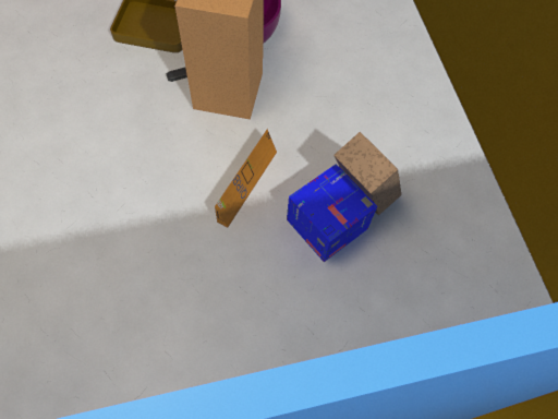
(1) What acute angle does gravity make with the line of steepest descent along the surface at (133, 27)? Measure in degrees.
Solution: 90
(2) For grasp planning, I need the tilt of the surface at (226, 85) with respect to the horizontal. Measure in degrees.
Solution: 90
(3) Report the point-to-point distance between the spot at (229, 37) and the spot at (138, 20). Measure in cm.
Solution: 30.3
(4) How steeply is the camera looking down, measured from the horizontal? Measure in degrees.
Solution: 63
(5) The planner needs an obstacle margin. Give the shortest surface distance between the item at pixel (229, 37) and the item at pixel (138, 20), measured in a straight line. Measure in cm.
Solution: 5.1
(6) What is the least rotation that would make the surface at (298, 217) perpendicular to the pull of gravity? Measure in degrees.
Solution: 90
